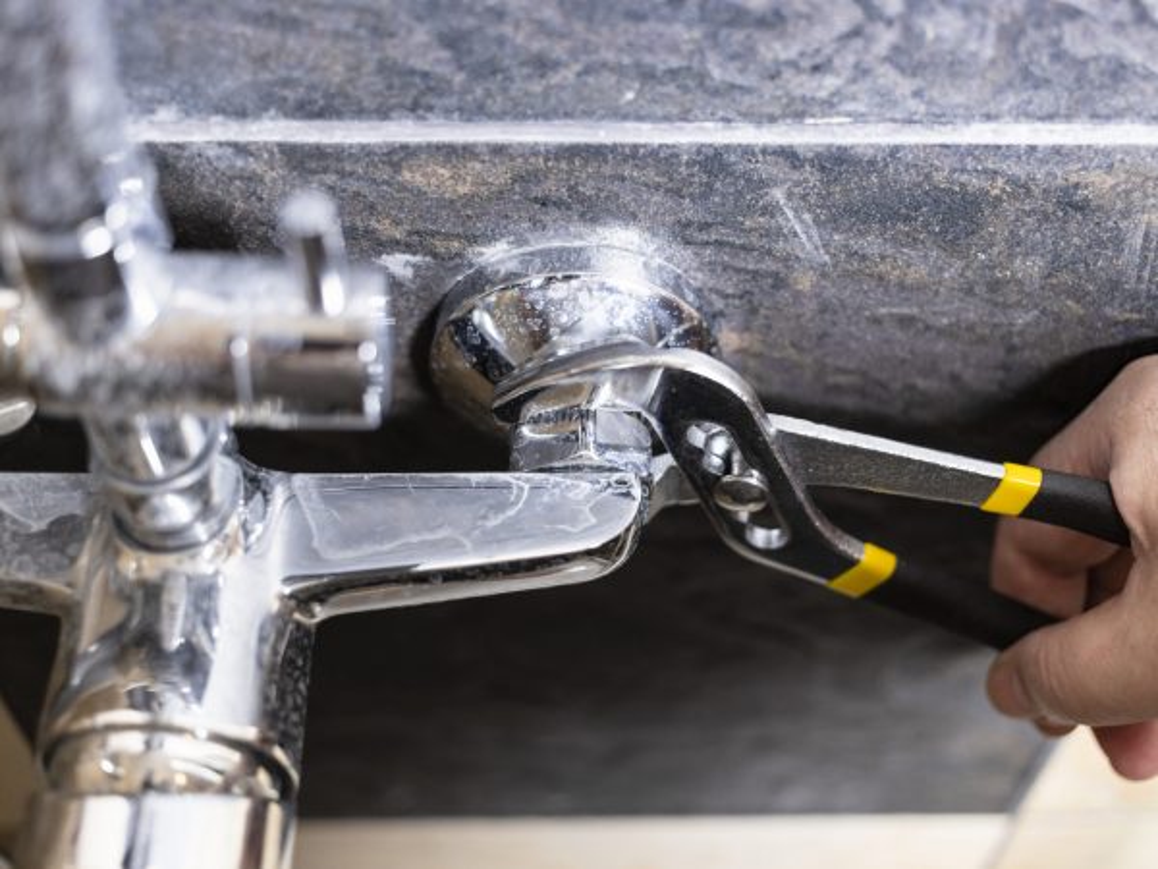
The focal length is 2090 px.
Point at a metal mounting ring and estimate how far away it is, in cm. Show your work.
Pixel: (556, 315)
Edge pixels: (433, 346), (688, 282)
Size in the image = √((688 − 433)² + (346 − 282)²) = 263 px
Actual size ≈ 5.9 cm
Distance = focal length × actual size ÷ size in the image = 2090 × 5.9 ÷ 263 = 46.9 cm
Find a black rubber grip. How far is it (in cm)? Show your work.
Pixel: (958, 607)
Edge pixels: (879, 586), (1052, 622)
Size in the image = √((1052 − 879)² + (622 − 586)²) = 177 px
Actual size ≈ 4.5 cm
Distance = focal length × actual size ÷ size in the image = 2090 × 4.5 ÷ 177 = 53.1 cm
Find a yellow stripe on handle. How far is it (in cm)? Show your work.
Pixel: (865, 572)
Edge pixels: (832, 589), (894, 555)
Size in the image = √((894 − 832)² + (589 − 555)²) = 71 px
Actual size ≈ 1.7 cm
Distance = focal length × actual size ÷ size in the image = 2090 × 1.7 ÷ 71 = 50.0 cm
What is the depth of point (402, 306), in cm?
47.8
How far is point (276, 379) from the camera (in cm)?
36.3
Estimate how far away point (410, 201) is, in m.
0.449
